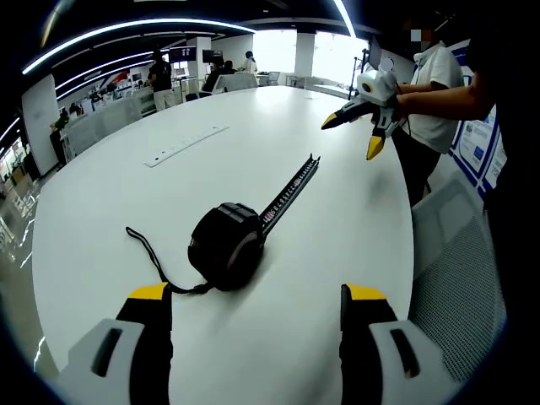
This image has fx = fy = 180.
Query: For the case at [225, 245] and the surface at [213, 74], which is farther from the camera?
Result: surface at [213, 74]
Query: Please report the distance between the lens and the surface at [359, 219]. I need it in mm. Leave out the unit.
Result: 277
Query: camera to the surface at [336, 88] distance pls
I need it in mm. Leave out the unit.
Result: 3223
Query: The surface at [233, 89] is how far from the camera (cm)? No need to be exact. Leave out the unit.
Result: 126
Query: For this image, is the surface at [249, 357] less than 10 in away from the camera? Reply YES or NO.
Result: YES.
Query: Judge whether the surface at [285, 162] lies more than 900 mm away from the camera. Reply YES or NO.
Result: NO.
